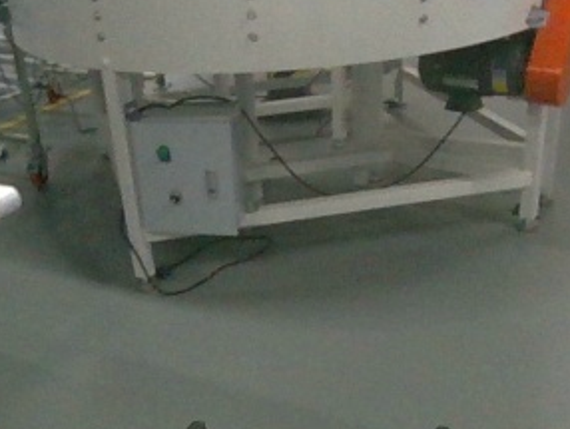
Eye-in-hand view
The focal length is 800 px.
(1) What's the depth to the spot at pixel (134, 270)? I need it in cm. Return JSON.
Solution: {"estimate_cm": 231.5}
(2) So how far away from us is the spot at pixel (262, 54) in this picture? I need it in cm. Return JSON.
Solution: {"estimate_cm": 184.0}
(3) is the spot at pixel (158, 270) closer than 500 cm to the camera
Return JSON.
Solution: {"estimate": true}
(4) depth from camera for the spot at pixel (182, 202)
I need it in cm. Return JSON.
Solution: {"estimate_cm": 209.5}
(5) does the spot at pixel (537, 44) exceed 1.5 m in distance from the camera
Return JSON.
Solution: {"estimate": true}
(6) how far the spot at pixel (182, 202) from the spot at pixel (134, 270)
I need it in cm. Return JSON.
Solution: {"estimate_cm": 34.0}
